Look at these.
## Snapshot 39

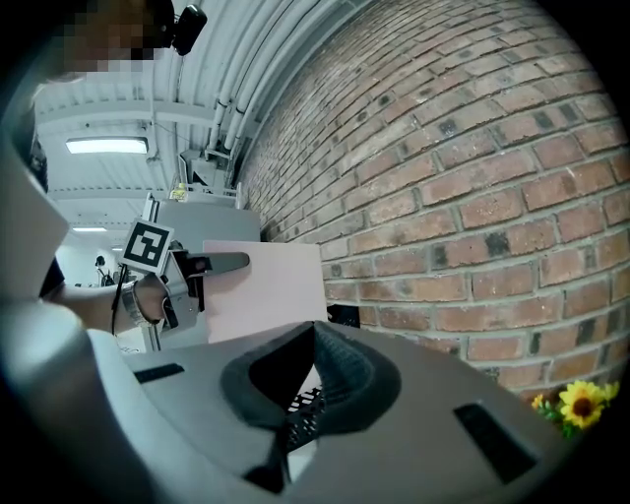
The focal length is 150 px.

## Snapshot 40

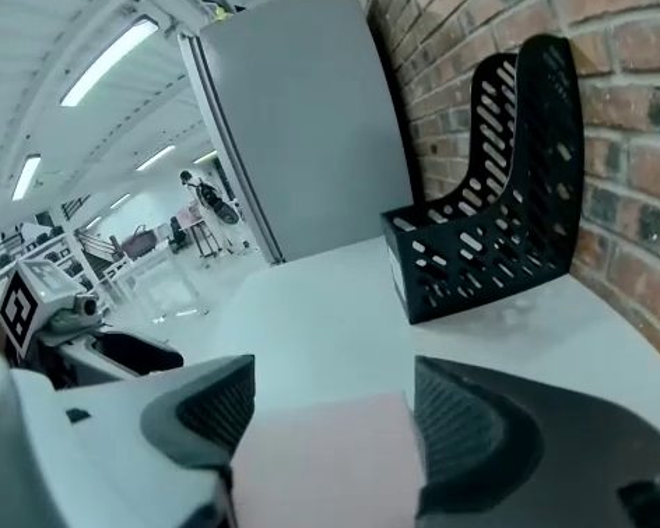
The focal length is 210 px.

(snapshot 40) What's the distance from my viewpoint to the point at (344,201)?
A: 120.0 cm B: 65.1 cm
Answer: B
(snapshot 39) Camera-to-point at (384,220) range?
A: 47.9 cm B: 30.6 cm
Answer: B
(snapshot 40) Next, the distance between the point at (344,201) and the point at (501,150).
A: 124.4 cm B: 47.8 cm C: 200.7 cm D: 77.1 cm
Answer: B
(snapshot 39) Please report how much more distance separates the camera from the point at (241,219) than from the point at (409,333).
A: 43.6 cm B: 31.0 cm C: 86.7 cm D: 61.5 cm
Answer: A
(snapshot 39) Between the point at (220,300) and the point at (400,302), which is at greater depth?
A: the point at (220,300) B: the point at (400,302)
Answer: B
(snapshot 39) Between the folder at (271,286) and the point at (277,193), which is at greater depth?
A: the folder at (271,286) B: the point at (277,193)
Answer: B
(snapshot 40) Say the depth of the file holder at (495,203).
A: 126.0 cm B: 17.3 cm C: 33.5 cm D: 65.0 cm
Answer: B
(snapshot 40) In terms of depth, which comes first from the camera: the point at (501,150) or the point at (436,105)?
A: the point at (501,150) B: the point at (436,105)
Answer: A
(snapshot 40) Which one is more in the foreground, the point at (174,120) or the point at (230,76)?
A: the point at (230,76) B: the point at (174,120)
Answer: A
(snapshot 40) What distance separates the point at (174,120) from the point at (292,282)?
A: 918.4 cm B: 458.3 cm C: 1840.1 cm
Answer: B
